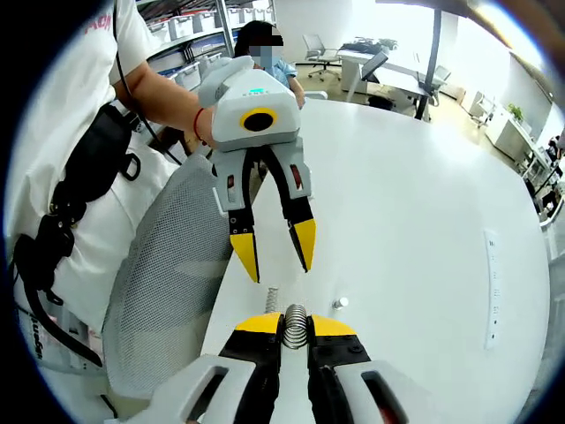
Q: I need to know if the office chair near (168, 282) is closer than 4.9 in to the camera. Yes or no?
A: No
Q: dist the spot at (361, 99) to the office chair near (168, 282)?
A: About 100.3 in
Q: The spot at (311, 78) and the spring near (295, 327): which one is nearer to the camera?
A: The spring near (295, 327)
Q: Are the camera and the spot at (410, 112) separated by more than 36 in? Yes or no?
A: Yes
Q: How far is the spot at (240, 276) from me, looking through this camera?
A: About 11.8 in
